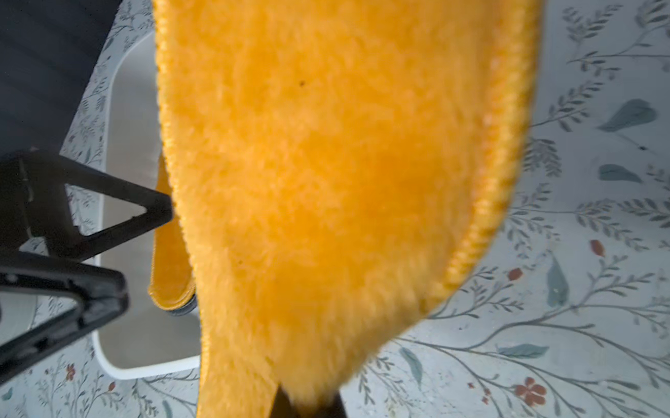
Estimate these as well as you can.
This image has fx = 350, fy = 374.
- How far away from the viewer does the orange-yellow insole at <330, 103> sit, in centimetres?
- Approximately 6.1 centimetres.
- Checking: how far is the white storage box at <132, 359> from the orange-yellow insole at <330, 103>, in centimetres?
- 32.3 centimetres or so.
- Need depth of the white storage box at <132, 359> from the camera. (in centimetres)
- It's about 29.4 centimetres away.
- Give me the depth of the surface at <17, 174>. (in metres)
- 0.160 metres.
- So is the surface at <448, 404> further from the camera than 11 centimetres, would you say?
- yes
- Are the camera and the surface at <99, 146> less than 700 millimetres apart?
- yes
